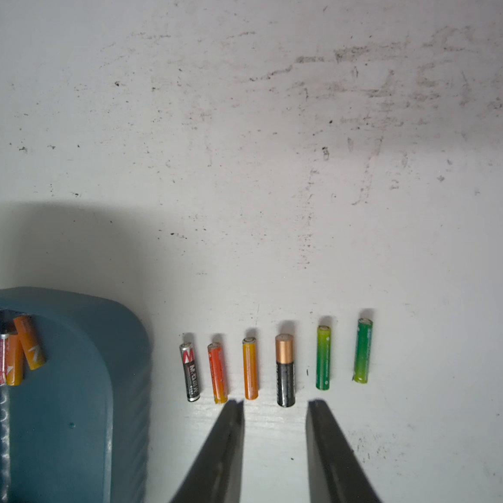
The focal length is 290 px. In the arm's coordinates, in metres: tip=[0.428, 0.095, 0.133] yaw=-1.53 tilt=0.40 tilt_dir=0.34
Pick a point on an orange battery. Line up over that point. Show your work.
Orange battery: at (248, 345)
Spot straight below the gripper: (288, 309)
Error right in the image ≈ -0.029 m
Error up in the image ≈ -0.025 m
Image right, in the arm's axes = (cos(yaw), sin(yaw)) = (cos(-1.53), sin(-1.53)) = (0.041, -0.999)
Image up, in the arm's axes = (-sin(yaw), cos(yaw)) = (0.999, 0.041)
Move = error right · image right + error up · image up = -0.029 · (0.041, -0.999) + (-0.025) · (0.999, 0.041) = (-0.026, 0.028) m
New position = tip + move = (0.428, 0.095) + (-0.026, 0.028) = (0.402, 0.123) m
Distance to move = √((-0.026)² + 0.028²) = 0.038 m
Lined up before moving (within 0.02 m)? 0.038 ≥ 0.02, so no
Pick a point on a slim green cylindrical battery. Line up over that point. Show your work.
Slim green cylindrical battery: at (323, 332)
Spot straight below the gripper: (288, 309)
Error right in the image ≈ 0.025 m
Error up in the image ≈ -0.013 m
Image right, in the arm's axes = (cos(yaw), sin(yaw)) = (cos(-1.53), sin(-1.53)) = (0.041, -0.999)
Image up, in the arm's axes = (-sin(yaw), cos(yaw)) = (0.999, 0.041)
Move = error right · image right + error up · image up = 0.025 · (0.041, -0.999) + (-0.013) · (0.999, 0.041) = (-0.012, -0.026) m
New position = tip + move = (0.428, 0.095) + (-0.012, -0.026) = (0.416, 0.069) m
Distance to move = √((-0.012)² + (-0.026)²) = 0.029 m
Lined up before moving (within 0.02 m)? 0.029 ≥ 0.02, so no
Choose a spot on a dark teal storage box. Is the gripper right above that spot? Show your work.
Dark teal storage box: at (75, 411)
Spot straight below the gripper: (288, 309)
Error right in the image ≈ -0.182 m
Error up in the image ≈ -0.091 m
Image right, in the arm's axes = (cos(yaw), sin(yaw)) = (cos(-1.53), sin(-1.53)) = (0.041, -0.999)
Image up, in the arm's axes = (-sin(yaw), cos(yaw)) = (0.999, 0.041)
Move = error right · image right + error up · image up = -0.182 · (0.041, -0.999) + (-0.091) · (0.999, 0.041) = (-0.098, 0.178) m
New position = tip + move = (0.428, 0.095) + (-0.098, 0.178) = (0.330, 0.273) m
Distance to move = √((-0.098)² + 0.178²) = 0.203 m
Lined up (within 0.02 m)? 0.203 ≥ 0.02, so no
